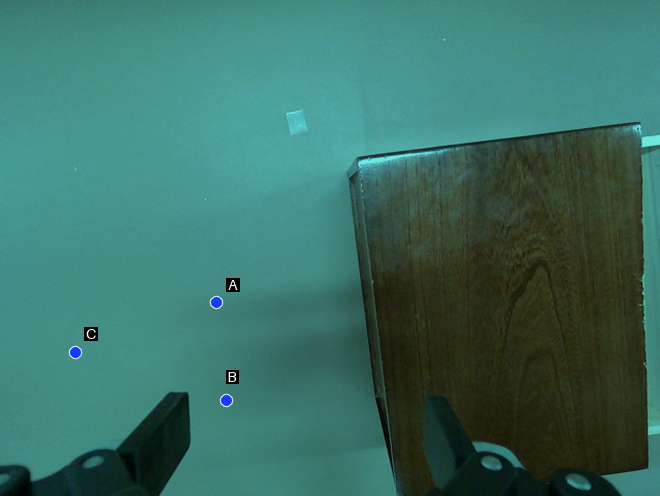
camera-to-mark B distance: 60cm
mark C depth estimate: 59cm
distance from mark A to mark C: 23cm
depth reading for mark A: 58cm
